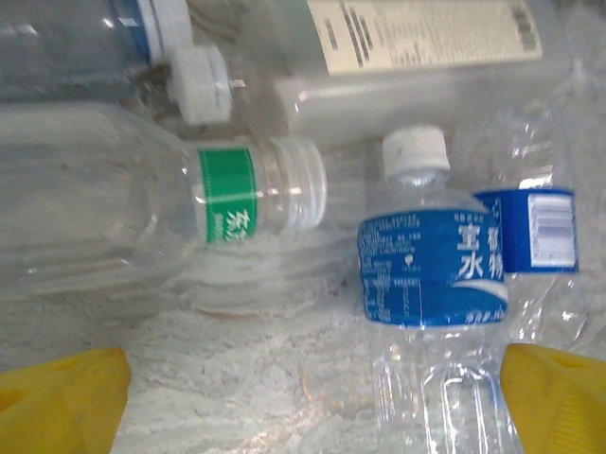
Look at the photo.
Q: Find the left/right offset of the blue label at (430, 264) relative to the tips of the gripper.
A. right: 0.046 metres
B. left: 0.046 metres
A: A. right: 0.046 metres
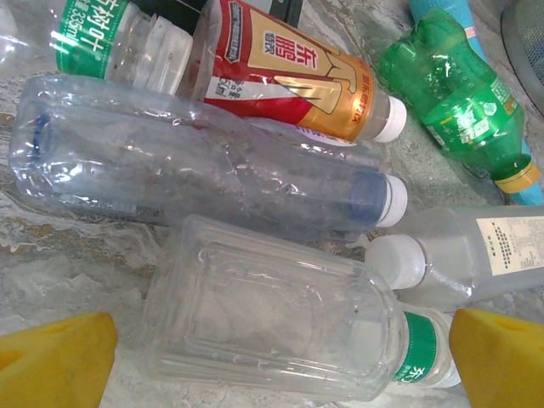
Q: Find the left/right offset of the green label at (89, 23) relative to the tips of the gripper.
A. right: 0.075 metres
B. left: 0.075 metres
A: B. left: 0.075 metres
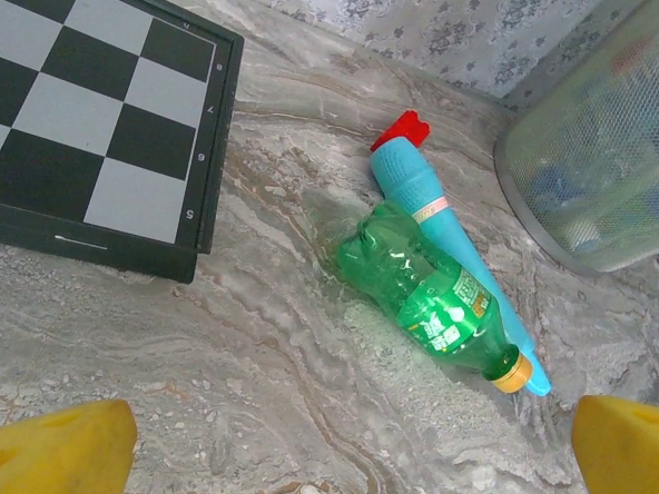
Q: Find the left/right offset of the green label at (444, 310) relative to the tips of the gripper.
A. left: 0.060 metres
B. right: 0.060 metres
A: B. right: 0.060 metres
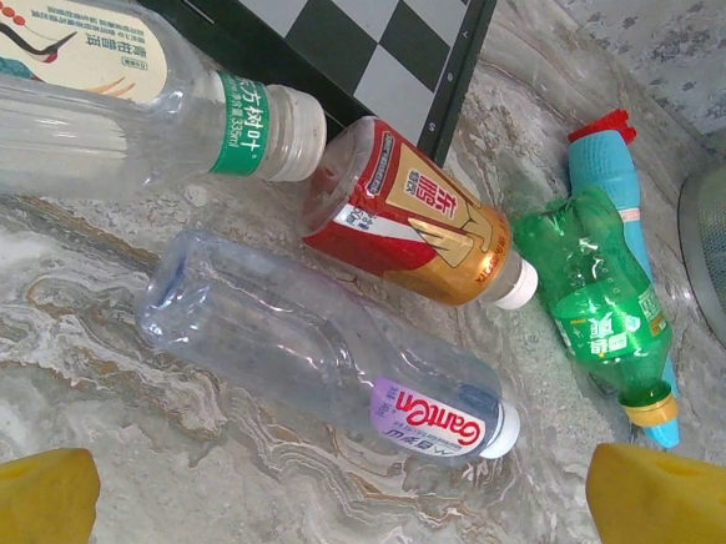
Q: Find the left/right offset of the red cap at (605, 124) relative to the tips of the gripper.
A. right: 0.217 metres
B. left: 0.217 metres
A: A. right: 0.217 metres
